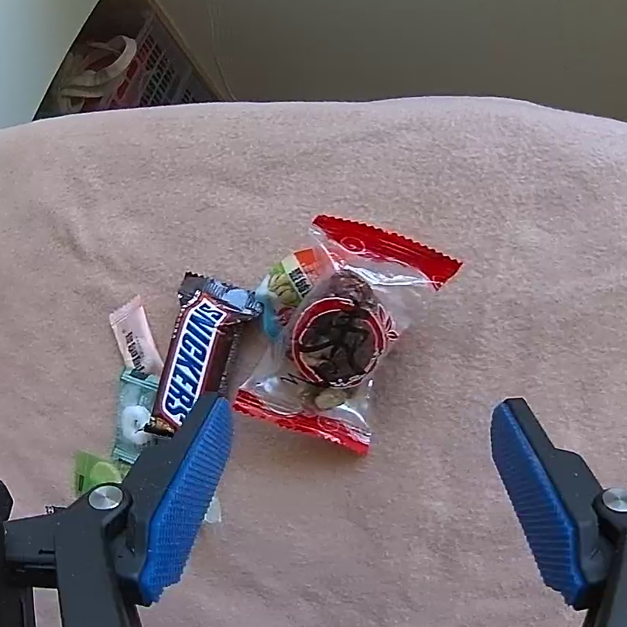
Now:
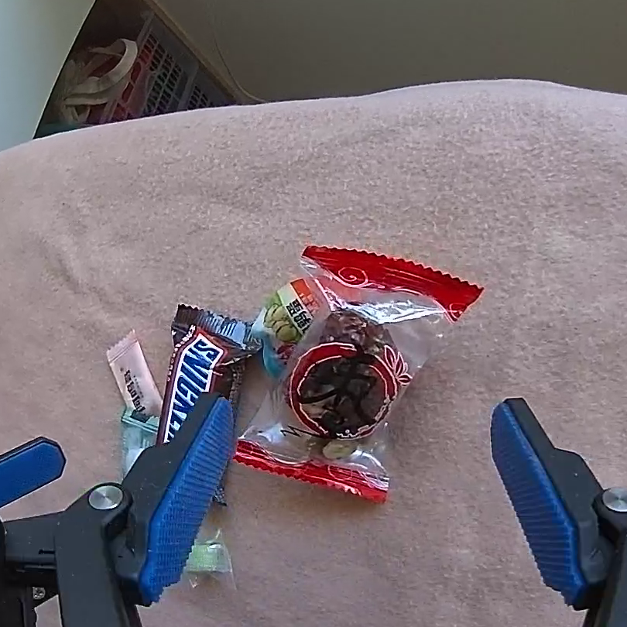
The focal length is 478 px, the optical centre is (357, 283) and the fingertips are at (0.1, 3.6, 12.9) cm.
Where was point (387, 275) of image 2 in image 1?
[382, 246]
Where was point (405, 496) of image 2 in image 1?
[384, 450]
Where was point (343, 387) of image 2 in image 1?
[339, 339]
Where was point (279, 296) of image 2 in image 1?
[282, 265]
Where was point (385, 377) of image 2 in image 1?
[377, 332]
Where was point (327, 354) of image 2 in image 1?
[328, 307]
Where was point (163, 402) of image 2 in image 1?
[164, 363]
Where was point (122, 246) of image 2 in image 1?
[132, 219]
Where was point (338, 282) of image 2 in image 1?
[340, 248]
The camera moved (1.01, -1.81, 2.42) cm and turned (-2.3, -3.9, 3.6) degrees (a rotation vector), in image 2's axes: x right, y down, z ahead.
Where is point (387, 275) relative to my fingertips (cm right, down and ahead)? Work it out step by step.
Match in image 1: (382, 246)
Lens distortion: small
Without the rotation = (382, 246) rotated by (2.3, 3.9, -3.6) degrees = (412, 224)
Parallax in y = 224 - 275 = -51 px
Pixels from centre = 224 - 283 = -59 px
Depth = (focal length * move down - pixels from centre * move ahead) / parallax = (478 * (-1.81) - (-59) * 2.42) / (-51) = (-865.18 - (-142.78)) / (-51) = -722.4 / (-51) = 14.2 cm
Right of the camera = (x - centre x) * depth / focal length = (387 - 357) * 14.2 / 478 = 0.9 cm
Down from the camera = (y - centre y) * depth / focal length = (275 - 283) * 14.2 / 478 = -0.2 cm
Offset = (right, down, depth) - fingertips = (0.9, -0.2, 14.2) - (0.1, 3.6, 12.9) = (0.8, -3.8, 1.3) cm
If I closed now, would that point be between the fingertips? no
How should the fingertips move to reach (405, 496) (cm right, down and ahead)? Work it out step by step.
Match in image 1: (384, 450)
Lens distortion: too large to triangulate
Depth ≈ 15.7 cm
Right of the camera ≈ 1.7 cm
Down from the camera ≈ 7.6 cm
Offset = (right, down, depth) - fingertips = (1.7, 7.6, 15.7) - (0.1, 3.6, 12.9) = (1.6, 4.0, 2.8) cm
If I closed now, would that point be between the fingertips? no
